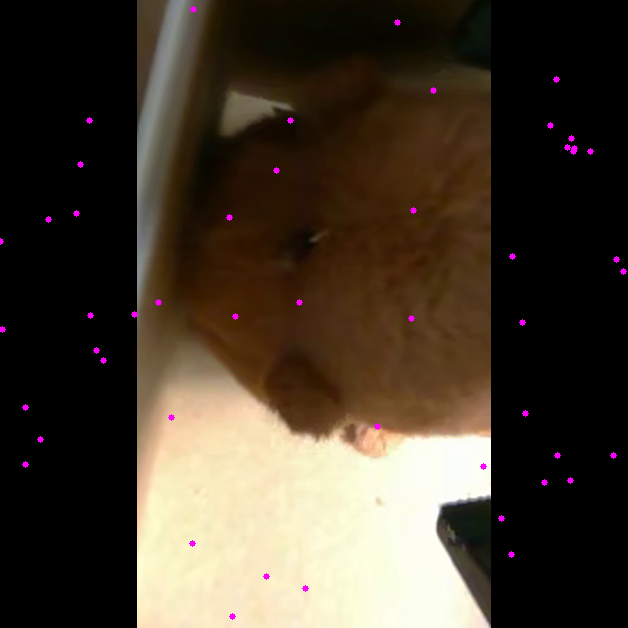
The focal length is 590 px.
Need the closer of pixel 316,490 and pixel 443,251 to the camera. Pixel 443,251
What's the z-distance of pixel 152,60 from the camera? Around 17.1cm
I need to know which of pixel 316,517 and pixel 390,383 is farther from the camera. Pixel 316,517
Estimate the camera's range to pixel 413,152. Around 9.7cm
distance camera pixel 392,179 Around 9.9cm
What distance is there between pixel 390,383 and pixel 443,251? Around 2.4cm
